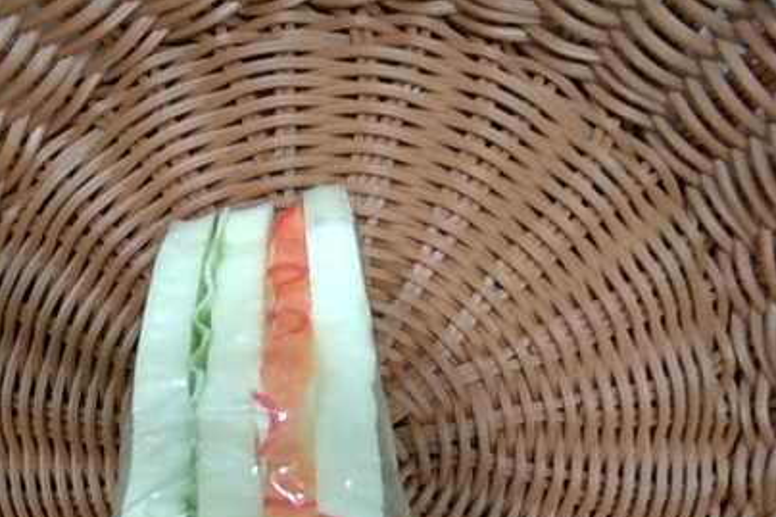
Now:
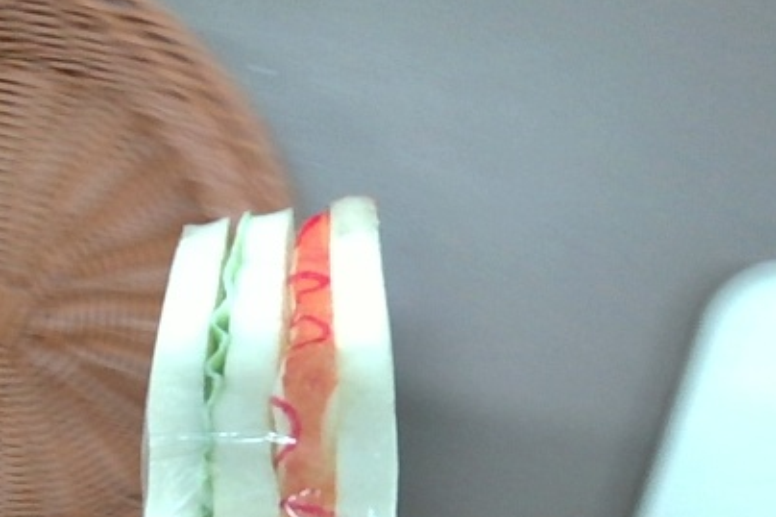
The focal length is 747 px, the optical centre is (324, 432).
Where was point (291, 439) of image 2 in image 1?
moved
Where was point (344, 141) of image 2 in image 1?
out of view
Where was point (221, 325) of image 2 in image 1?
moved
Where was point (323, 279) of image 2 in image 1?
moved
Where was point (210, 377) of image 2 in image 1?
moved
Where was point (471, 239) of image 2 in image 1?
out of view
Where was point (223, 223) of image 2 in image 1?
moved
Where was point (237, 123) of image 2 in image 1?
out of view
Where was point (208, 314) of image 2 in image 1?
moved
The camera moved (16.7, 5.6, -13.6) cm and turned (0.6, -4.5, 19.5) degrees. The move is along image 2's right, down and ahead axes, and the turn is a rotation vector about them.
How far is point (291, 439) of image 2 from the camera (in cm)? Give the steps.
In image 1: it moved, so can't triangulate
Estimated depth ≈ 13.4 cm
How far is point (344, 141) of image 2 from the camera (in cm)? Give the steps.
In image 1: out of view, so can't triangulate
Estimated depth ≈ 33.1 cm
